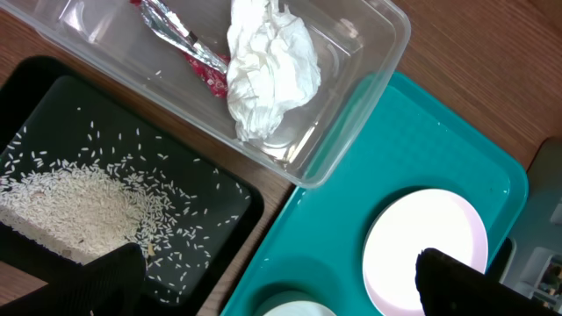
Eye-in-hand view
**Does the extended centerline of the gripper come within 4.3cm of the white tissue at (274, 70)? (Y/N)**
Y

**Figure out whether the teal tray at (418, 149) lies left or right of the hand.**
right

**Report the distance the white tissue at (274, 70) lies ahead of the fingertips along the gripper's heading. Use cm. No need to be exact. Just the number.**
23

